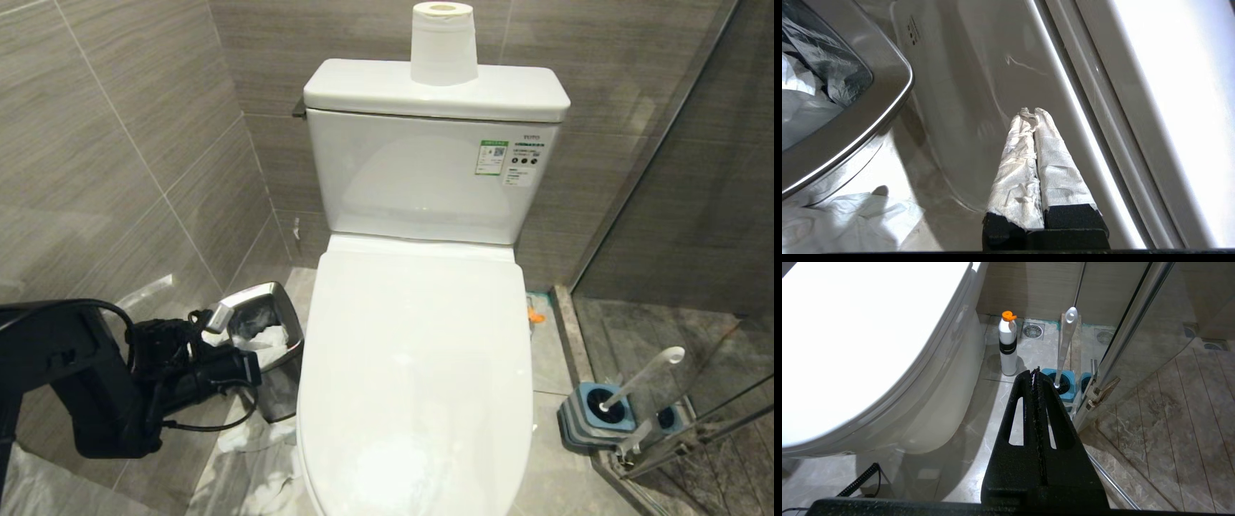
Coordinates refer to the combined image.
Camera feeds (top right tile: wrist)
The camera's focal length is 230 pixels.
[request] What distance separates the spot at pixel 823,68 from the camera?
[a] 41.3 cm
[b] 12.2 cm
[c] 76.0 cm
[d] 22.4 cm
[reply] d
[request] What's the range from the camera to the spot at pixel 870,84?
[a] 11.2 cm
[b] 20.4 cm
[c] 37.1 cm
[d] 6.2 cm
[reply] b
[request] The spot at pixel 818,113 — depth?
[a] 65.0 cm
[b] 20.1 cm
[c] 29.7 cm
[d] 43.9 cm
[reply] b
